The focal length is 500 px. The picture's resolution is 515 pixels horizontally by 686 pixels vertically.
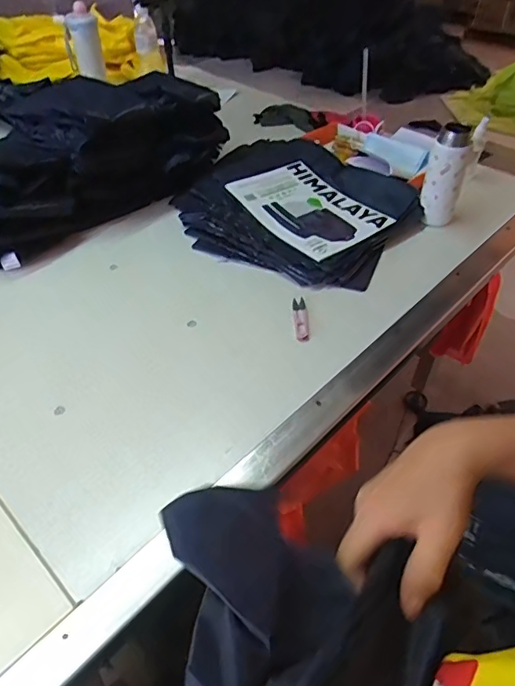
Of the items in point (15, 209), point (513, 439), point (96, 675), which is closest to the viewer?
point (513, 439)

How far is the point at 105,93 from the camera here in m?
0.982

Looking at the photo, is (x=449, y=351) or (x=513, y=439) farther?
(x=449, y=351)

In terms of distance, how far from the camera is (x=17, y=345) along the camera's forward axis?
30.53 inches

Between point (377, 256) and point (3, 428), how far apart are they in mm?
691

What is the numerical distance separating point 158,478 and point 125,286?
1.300ft

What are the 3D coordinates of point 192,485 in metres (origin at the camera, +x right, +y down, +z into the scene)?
(-0.080, 0.176, 0.614)

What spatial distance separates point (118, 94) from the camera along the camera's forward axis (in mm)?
978

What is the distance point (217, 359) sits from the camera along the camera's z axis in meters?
0.779

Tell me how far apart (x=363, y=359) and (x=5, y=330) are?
1.880ft

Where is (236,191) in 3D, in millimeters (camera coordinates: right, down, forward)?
(-42, -305, 999)

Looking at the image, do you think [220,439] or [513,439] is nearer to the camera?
[513,439]

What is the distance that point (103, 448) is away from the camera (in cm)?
65.1

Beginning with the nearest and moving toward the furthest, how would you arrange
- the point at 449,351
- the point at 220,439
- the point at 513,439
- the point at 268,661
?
1. the point at 268,661
2. the point at 513,439
3. the point at 220,439
4. the point at 449,351

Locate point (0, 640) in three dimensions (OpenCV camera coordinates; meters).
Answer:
(-0.259, 0.300, 0.500)

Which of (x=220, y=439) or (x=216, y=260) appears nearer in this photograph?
(x=220, y=439)

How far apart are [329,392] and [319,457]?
836 millimetres

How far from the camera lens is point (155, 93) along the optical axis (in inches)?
37.86

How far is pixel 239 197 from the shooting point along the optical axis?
3.266ft

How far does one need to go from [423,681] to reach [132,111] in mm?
932

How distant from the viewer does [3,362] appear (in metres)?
0.751

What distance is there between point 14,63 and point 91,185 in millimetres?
990

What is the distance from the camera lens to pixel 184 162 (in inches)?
39.68
